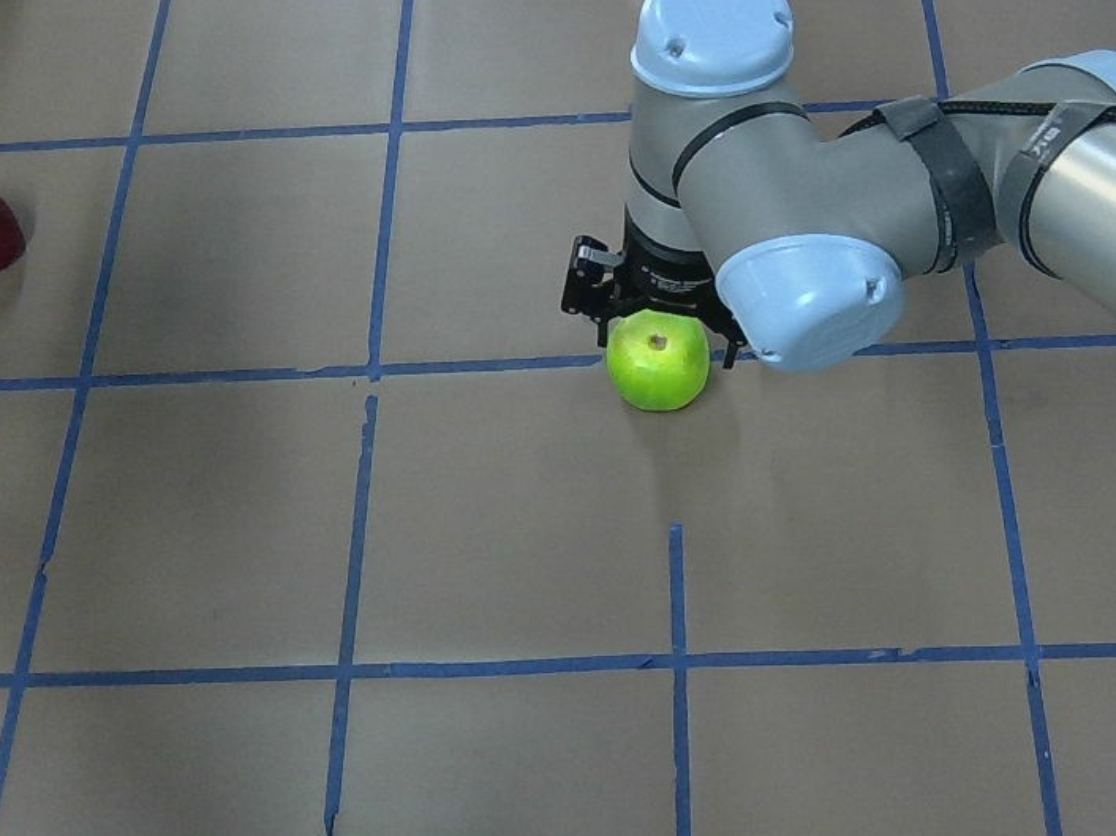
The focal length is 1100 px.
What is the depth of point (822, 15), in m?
1.022
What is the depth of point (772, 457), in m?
0.842
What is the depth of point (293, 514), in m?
0.850
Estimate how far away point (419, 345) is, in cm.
90.2
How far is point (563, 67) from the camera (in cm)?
100.9
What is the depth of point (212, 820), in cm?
76.0
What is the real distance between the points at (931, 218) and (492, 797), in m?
0.496
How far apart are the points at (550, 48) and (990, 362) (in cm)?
48.8
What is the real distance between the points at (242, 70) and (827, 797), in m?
0.812
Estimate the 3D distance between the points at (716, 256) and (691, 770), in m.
0.401
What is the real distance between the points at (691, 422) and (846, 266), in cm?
39.0
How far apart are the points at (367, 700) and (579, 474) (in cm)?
22.2
